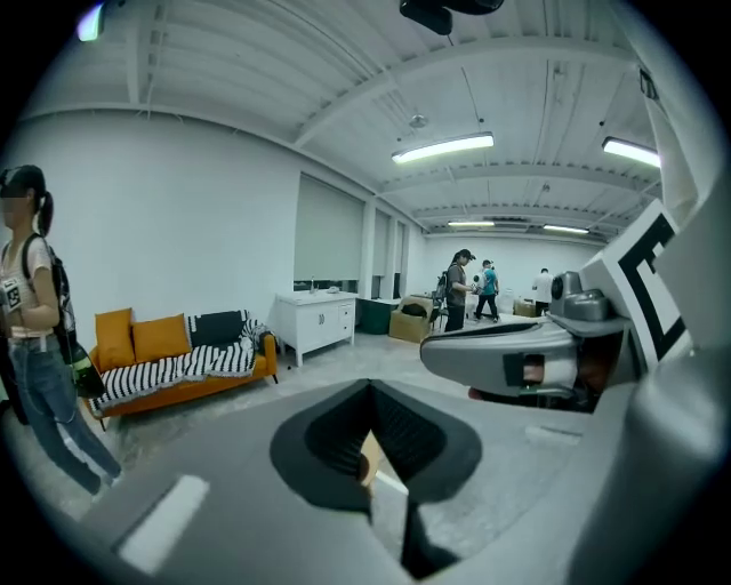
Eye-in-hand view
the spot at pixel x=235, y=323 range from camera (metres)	1.57
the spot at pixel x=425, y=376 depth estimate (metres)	1.82
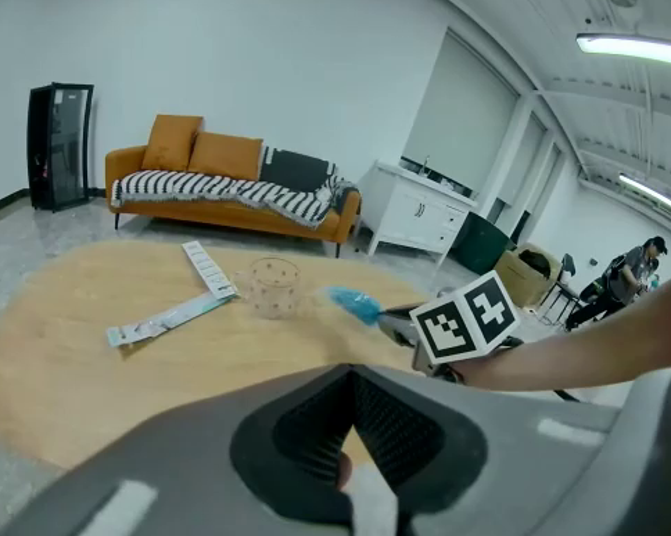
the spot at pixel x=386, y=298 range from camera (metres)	0.54
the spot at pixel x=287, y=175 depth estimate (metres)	1.68
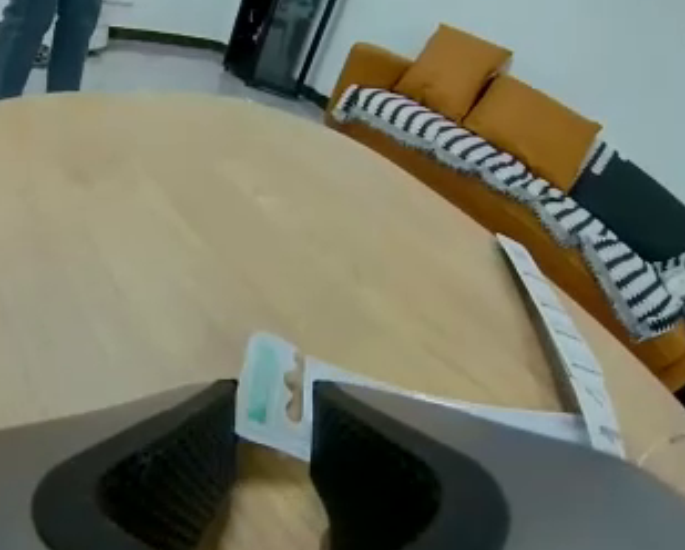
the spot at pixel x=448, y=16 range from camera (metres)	1.48
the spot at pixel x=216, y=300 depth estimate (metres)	0.15
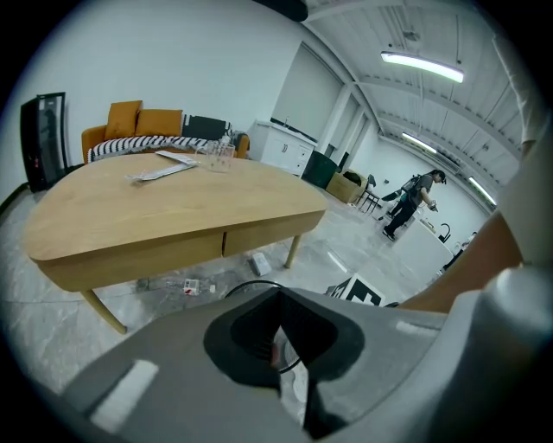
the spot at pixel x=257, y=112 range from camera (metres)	1.62
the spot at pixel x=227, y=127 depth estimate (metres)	1.51
